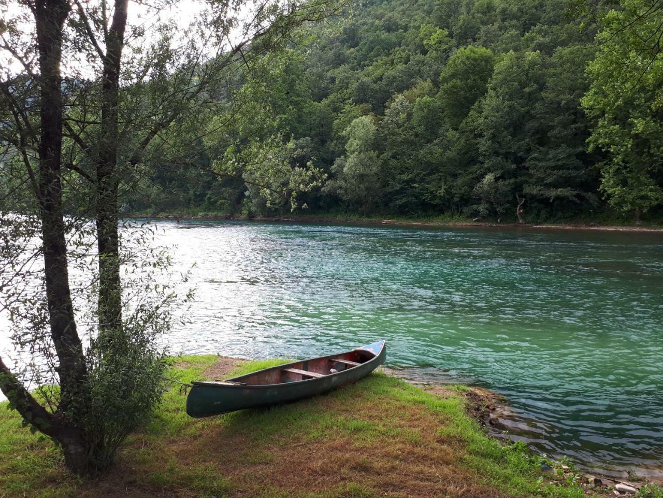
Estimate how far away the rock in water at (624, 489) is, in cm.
576.6
